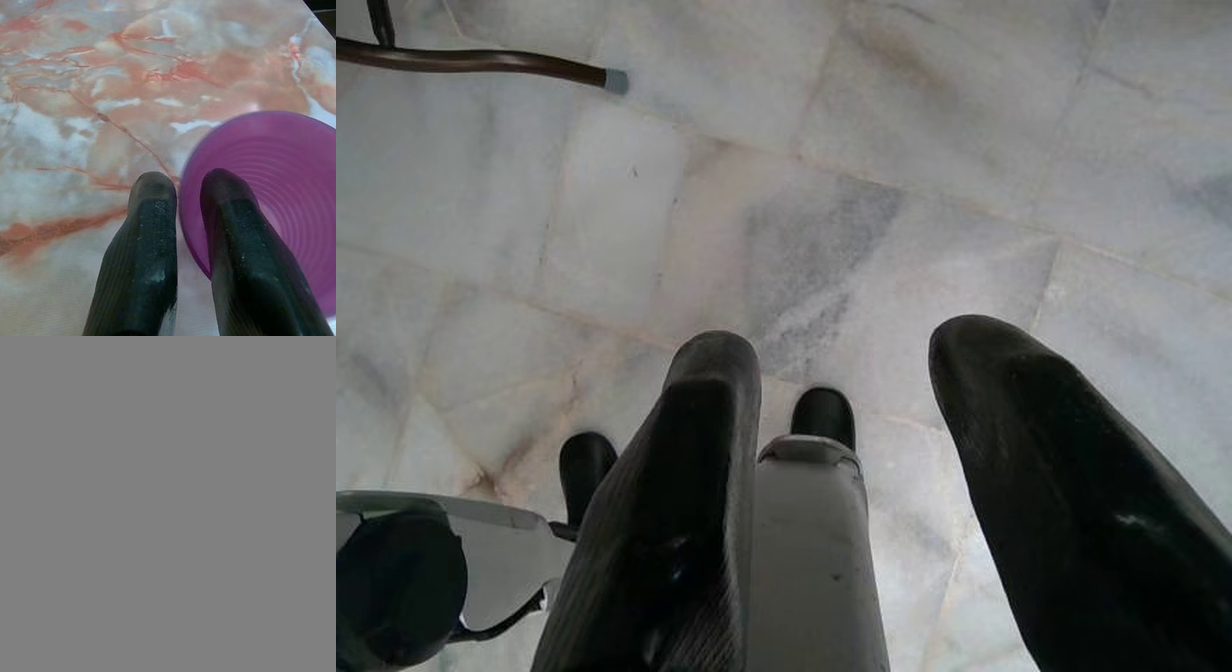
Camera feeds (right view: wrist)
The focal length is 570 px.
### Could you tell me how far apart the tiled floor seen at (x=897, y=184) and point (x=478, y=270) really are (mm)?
522 mm.

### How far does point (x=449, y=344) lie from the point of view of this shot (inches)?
27.3 in.

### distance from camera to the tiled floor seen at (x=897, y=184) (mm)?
655 mm.

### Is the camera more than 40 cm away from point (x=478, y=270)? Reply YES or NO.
YES.

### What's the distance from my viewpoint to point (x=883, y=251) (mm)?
654 mm.

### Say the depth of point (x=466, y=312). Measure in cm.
69.4 cm.

